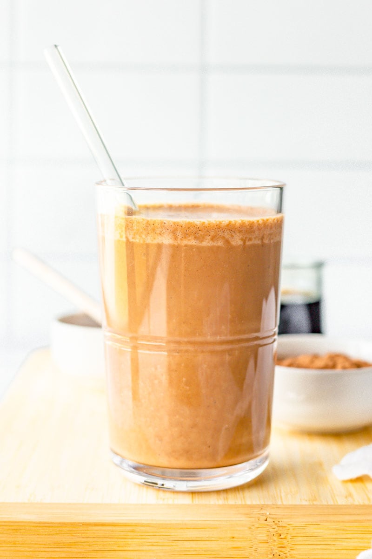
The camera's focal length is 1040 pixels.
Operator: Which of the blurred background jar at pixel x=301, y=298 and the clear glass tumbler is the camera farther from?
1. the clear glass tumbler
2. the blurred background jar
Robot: 2. the blurred background jar
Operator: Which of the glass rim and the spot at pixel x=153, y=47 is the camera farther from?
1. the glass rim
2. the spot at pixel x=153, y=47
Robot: 2. the spot at pixel x=153, y=47
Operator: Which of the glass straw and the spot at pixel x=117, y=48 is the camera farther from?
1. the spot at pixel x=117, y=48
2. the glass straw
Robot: 1. the spot at pixel x=117, y=48
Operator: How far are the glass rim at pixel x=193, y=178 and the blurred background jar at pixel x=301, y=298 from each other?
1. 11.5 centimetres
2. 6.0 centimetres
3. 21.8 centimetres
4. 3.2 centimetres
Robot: 3. 21.8 centimetres
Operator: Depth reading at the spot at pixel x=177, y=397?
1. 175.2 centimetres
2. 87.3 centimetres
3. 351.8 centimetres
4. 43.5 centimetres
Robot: 4. 43.5 centimetres
